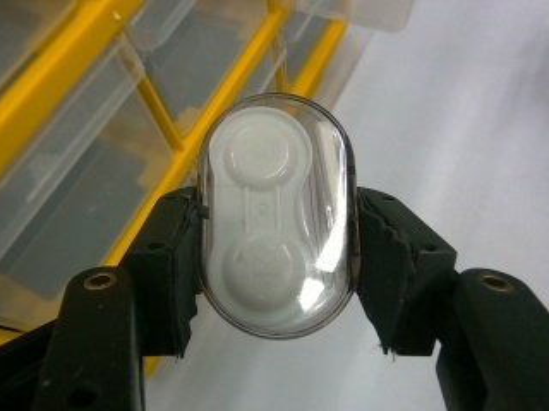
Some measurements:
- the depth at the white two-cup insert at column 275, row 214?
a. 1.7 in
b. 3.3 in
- b
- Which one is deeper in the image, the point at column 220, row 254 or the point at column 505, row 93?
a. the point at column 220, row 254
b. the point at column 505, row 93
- b
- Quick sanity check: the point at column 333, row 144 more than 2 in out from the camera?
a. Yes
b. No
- a
